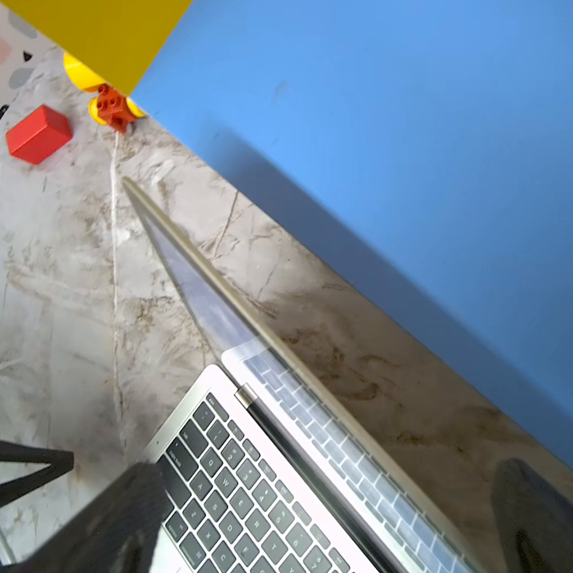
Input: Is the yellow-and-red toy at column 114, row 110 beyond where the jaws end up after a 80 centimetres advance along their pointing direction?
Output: No.
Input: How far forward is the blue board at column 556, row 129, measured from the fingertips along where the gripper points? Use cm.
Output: ~8.4 centimetres.
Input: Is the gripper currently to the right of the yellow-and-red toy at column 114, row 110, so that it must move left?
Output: Yes.
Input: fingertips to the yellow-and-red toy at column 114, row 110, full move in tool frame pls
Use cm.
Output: Left 21.6 centimetres, then up 4.8 centimetres, then forward 33.1 centimetres.
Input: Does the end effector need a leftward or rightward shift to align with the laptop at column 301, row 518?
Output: Left.
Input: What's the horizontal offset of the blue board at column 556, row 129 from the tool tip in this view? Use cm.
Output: Right 8.3 centimetres.
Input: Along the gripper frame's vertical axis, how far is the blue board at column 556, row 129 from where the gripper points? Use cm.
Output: Up 6.7 centimetres.
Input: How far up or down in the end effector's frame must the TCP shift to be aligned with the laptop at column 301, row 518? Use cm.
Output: Down 19.3 centimetres.
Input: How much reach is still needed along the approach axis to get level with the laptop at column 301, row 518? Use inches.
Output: ~4.3 inches.
